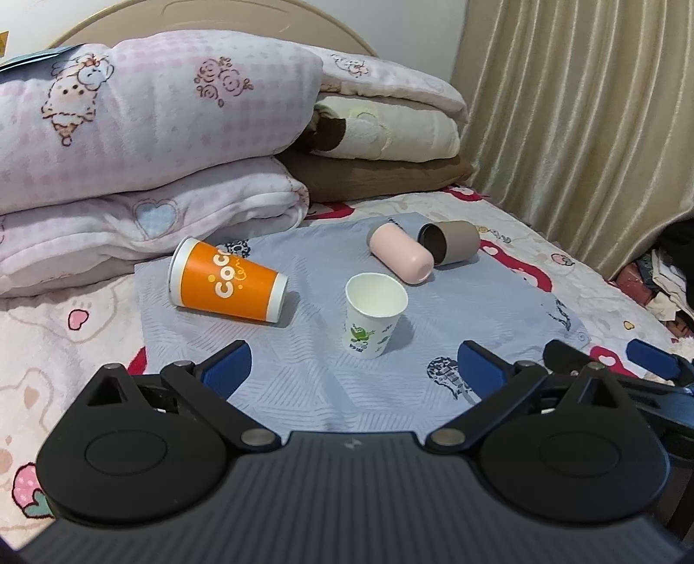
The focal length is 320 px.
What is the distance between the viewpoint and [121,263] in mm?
396

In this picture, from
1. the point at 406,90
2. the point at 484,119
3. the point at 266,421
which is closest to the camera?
the point at 266,421

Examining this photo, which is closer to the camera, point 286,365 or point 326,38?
point 286,365

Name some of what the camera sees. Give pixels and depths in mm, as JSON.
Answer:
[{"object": "taupe cup", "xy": [450, 243], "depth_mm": 531}, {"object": "orange cup", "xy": [228, 287], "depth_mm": 345}, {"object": "pale blue cloth", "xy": [455, 313], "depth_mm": 469}, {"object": "pink cup", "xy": [401, 254], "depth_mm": 498}, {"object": "folded pink blankets", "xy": [143, 143], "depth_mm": 334}, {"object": "small white paper cup", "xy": [374, 321], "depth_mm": 319}]

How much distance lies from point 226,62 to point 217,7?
0.58 metres

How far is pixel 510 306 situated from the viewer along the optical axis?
50.6 centimetres

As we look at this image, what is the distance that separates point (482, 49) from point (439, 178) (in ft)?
2.66

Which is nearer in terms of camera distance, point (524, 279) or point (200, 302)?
point (200, 302)

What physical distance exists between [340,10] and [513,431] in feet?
4.13

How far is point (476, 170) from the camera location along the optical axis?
1404 mm

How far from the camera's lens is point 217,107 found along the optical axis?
1.228ft

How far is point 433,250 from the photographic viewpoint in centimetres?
56.2

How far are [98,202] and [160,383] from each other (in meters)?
0.42

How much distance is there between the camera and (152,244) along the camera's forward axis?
408 millimetres

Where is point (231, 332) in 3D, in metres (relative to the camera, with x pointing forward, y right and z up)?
(0.362, -0.140, -0.078)

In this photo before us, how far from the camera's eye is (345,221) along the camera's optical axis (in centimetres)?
67.4

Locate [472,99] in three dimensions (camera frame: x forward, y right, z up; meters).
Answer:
(1.251, 0.559, 0.765)

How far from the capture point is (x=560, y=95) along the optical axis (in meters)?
0.91
